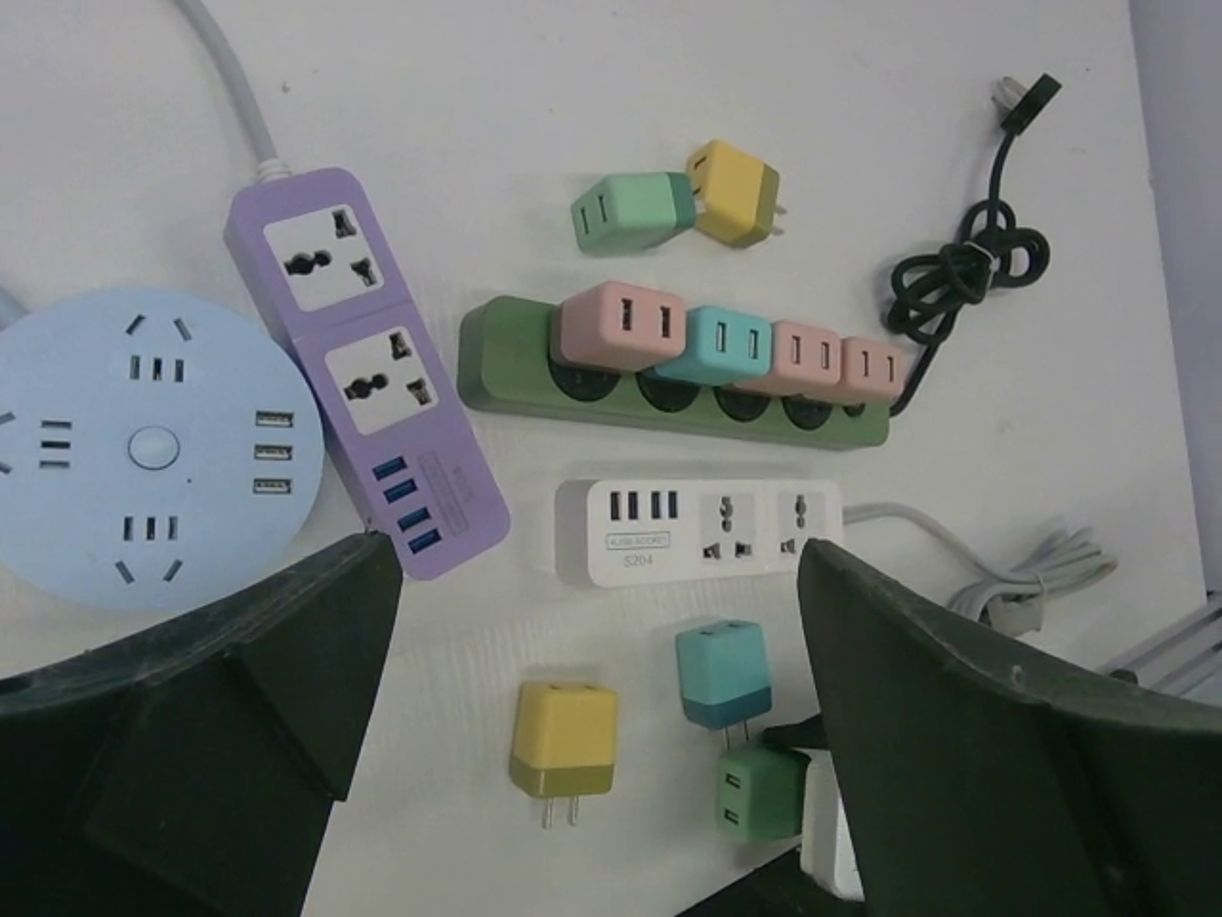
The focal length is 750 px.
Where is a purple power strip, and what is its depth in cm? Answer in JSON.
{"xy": [302, 234], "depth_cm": 27.1}
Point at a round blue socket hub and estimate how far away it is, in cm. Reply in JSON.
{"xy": [163, 430], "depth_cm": 24.7}
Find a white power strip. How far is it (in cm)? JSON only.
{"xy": [625, 533], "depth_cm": 33.6}
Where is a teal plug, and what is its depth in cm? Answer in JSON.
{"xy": [625, 214], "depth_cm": 33.2}
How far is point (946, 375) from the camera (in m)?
0.504
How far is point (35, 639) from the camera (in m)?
0.250
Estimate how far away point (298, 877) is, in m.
0.106
